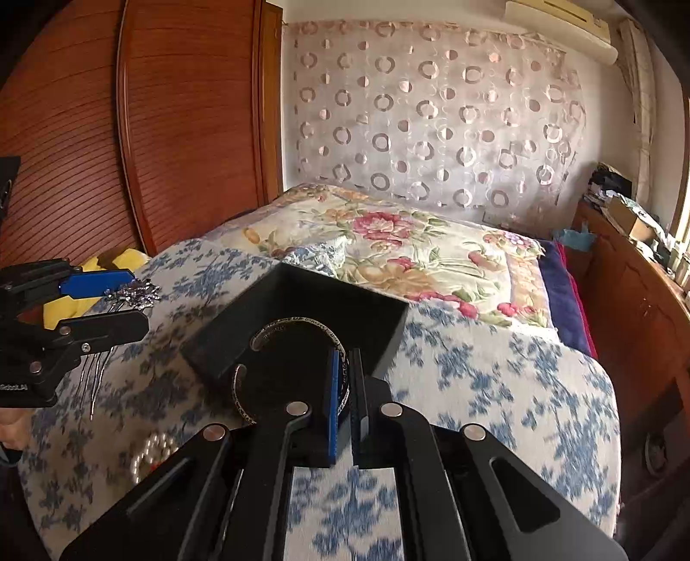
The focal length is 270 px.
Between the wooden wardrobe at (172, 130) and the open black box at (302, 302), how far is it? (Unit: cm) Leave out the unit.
95.4

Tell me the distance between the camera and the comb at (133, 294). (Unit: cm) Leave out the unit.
29.2

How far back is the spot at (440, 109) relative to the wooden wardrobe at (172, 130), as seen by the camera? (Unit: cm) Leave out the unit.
76.1

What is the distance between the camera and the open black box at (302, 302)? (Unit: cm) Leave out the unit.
25.0

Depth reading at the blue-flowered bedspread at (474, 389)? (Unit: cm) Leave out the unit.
20.1

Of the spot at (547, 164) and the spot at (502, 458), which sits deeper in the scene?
spot at (547, 164)

